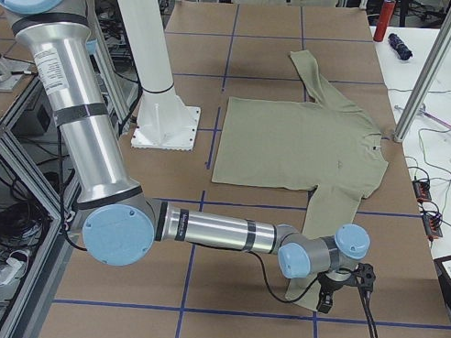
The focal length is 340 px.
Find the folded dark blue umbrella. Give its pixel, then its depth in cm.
(403, 51), 197.1 cm
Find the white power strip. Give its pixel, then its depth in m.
(5, 276), 1.838 m
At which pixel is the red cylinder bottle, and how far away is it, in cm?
(385, 15), 198.4 cm
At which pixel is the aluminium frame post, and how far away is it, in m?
(399, 130), 1.384 m
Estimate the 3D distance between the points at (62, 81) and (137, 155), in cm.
86.5
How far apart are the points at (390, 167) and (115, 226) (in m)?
1.130
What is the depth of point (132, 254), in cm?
60.6
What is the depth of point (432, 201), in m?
1.376
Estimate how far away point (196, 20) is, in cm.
205.2
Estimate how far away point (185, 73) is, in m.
1.720
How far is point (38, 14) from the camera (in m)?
0.508
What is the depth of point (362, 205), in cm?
124.6
